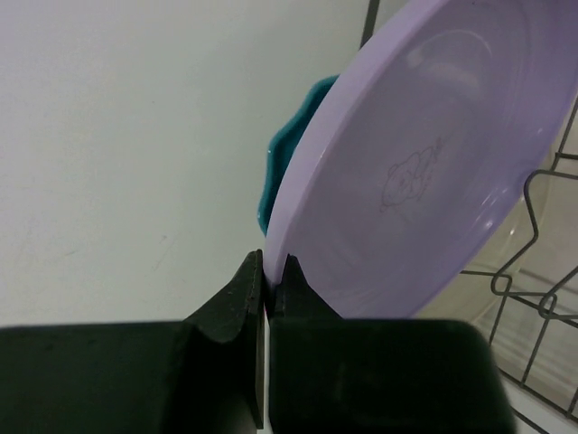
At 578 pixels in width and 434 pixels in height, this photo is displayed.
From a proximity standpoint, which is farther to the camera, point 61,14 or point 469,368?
point 61,14

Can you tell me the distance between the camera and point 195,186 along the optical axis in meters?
0.37

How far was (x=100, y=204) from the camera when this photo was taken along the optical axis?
0.33 metres

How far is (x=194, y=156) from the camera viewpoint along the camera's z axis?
1.180ft

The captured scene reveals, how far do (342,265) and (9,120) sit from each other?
0.28m

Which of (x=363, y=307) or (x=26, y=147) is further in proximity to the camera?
(x=26, y=147)

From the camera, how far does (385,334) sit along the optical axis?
33 mm

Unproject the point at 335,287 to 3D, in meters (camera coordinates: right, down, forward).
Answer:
(0.022, 0.036, 0.181)

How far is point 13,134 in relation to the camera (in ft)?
0.91

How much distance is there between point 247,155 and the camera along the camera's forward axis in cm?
38.8

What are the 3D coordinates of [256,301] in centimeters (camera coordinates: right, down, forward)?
(-0.9, 2.2, 9.4)

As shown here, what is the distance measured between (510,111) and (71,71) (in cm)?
31.5

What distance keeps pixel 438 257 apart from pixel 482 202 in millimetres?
42

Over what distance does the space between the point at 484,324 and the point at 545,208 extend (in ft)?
0.36

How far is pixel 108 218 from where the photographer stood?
1.099 feet

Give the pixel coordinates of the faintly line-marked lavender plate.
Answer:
[424,181]

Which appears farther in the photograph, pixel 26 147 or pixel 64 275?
pixel 64 275

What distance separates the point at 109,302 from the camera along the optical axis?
0.36 m
